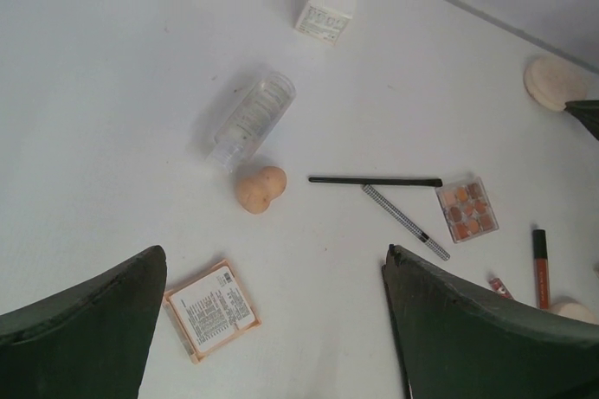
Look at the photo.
Q: Which has the larger depth value, the square peach compact at (461, 196) or the square beige compact at (209, 307)? Answer in a sentence.
A: The more distant is the square peach compact.
Q: Before I do anything, I need to know how wide the square beige compact at (209, 307) is. Round it. Answer in a sentence.
A: I'd put it at 7 centimeters.
